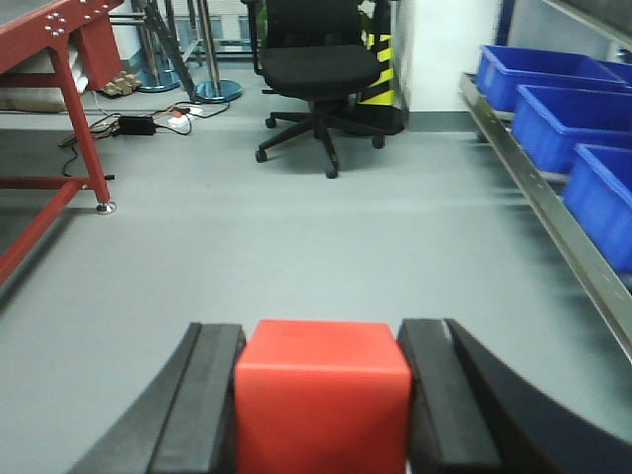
Relative to the camera, the magnetic block at x=321, y=395 sits at a depth of 0.09m.
By my estimate, point x=393, y=406 is 0.09m from the camera.
When point x=466, y=164 and point x=181, y=218 are compared by distance to the camera, the closer is point x=181, y=218.
In this image, the depth of point x=584, y=239 is roughly 1.16m.
